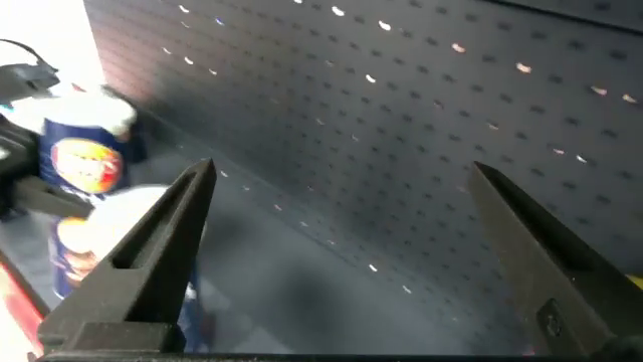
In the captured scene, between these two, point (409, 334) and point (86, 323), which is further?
point (409, 334)

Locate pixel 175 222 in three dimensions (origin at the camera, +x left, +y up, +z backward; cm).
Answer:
(4.0, -1.1, -9.0)

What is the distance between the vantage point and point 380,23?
0.303m

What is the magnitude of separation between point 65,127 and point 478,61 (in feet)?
1.085

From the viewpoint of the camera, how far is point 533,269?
0.272ft

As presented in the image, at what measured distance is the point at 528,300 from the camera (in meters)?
0.085

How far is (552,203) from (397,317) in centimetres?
22.5

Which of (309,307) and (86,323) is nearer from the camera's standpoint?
(86,323)

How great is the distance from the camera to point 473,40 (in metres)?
0.262

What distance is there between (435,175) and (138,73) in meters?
0.599

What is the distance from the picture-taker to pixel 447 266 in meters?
0.371

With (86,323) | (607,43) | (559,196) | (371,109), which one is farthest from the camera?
(371,109)

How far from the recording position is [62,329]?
63 mm

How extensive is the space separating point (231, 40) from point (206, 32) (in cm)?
5.5

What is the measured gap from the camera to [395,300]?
1.410 ft

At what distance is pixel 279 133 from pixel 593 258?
40.3cm

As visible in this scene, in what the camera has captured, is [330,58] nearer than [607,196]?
No

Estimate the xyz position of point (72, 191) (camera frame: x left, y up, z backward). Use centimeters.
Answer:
(20.4, -0.9, -26.8)

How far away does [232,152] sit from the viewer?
1.783ft

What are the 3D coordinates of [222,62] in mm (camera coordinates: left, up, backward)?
(140, 168, -466)

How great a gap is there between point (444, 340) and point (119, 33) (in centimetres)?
74.6

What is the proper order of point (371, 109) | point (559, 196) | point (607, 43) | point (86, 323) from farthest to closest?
point (371, 109)
point (559, 196)
point (607, 43)
point (86, 323)

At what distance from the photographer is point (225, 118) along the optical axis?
0.518 m
